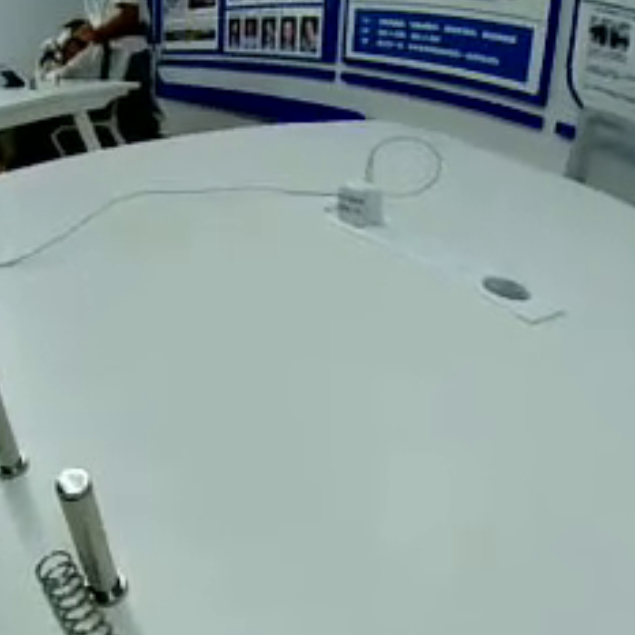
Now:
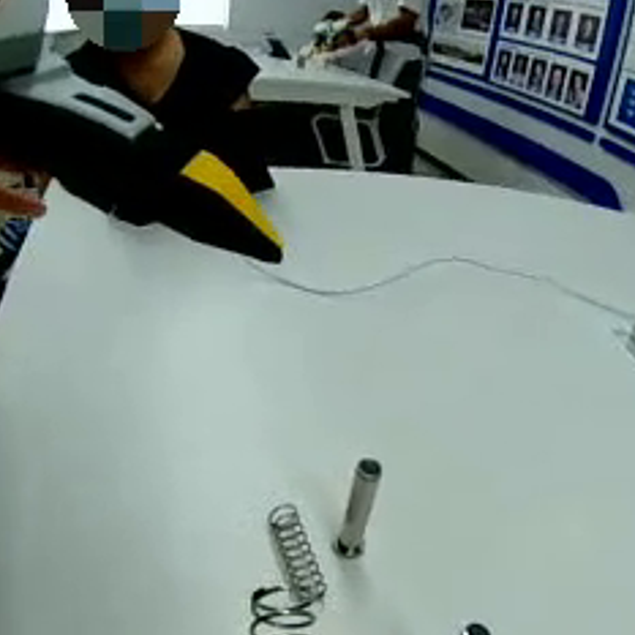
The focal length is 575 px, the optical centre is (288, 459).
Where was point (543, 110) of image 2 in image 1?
[280, 64]
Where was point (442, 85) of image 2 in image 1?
[179, 70]
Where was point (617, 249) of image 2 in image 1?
[325, 144]
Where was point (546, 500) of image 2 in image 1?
[234, 363]
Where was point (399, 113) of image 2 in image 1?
[136, 106]
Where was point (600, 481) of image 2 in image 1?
[302, 331]
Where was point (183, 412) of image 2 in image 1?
out of view
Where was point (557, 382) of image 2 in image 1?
[251, 264]
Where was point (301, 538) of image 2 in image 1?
out of view
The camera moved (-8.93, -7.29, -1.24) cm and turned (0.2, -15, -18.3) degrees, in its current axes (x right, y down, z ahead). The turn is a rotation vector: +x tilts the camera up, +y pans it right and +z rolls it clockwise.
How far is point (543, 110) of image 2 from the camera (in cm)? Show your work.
Same point in image 1: (280, 64)
Lens distortion: too large to triangulate
Depth by eye ≈ 261.2 cm
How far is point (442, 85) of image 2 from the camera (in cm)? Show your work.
Same point in image 1: (179, 70)
Lens distortion: too large to triangulate
Depth by eye ≈ 355.8 cm
